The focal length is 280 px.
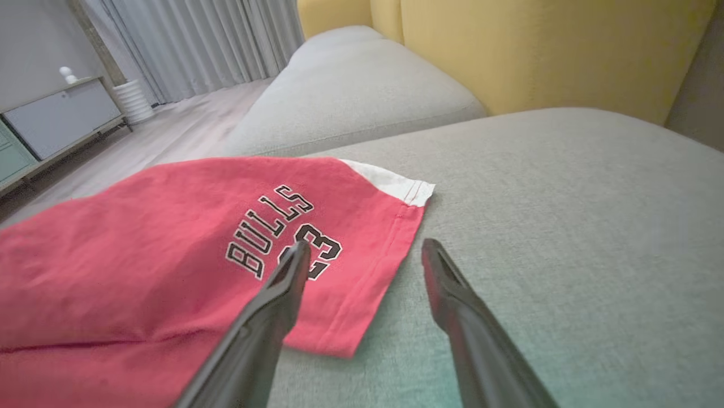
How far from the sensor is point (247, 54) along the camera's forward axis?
3.036 metres

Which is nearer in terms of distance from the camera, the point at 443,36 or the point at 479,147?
the point at 479,147

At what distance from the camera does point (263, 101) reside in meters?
0.735

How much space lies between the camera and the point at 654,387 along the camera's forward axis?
0.116 m

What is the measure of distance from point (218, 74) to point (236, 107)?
126.4cm

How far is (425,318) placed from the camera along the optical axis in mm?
157

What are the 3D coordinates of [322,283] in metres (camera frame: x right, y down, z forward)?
(-0.024, 0.033, 0.163)

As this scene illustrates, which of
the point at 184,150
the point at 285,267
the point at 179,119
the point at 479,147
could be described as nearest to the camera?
the point at 285,267

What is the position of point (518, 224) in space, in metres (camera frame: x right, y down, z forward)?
(0.112, -0.002, 0.200)

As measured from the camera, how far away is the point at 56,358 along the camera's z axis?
13.0cm

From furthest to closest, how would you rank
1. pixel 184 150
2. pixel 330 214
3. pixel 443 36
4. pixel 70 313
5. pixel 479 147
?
pixel 184 150, pixel 443 36, pixel 479 147, pixel 330 214, pixel 70 313

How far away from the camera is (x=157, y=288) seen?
0.142m

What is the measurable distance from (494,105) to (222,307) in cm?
58.3

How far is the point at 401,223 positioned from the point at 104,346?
18.6 cm

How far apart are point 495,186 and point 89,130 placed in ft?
9.486

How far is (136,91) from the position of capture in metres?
2.533

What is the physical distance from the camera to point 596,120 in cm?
32.5

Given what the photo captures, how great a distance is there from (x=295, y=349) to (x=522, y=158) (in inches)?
10.31

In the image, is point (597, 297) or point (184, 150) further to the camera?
point (184, 150)

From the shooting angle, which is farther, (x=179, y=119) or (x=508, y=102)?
(x=179, y=119)

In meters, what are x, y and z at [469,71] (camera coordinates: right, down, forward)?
(0.236, -0.345, 0.614)

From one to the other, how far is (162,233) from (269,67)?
11.748ft

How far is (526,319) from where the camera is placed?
0.147 m
